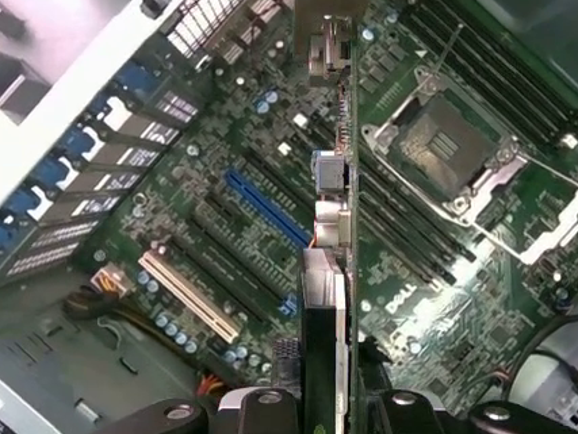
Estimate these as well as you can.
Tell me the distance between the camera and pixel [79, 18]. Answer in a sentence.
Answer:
The distance between the lens and pixel [79, 18] is 38.8 centimetres.
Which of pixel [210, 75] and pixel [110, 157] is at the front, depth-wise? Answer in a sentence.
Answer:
Of pixel [210, 75] and pixel [110, 157], the camera is closer to pixel [110, 157].
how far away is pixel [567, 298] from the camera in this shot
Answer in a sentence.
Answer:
By my estimate, pixel [567, 298] is 37.5 centimetres from the camera.
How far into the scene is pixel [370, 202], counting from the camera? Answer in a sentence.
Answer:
Pixel [370, 202] appears at a camera distance of 37.4 centimetres.
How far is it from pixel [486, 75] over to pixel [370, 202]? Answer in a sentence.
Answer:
From pixel [486, 75] to pixel [370, 202] it is 12.1 centimetres.
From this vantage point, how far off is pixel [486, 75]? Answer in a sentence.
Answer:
The camera is separated from pixel [486, 75] by 36.5 centimetres.
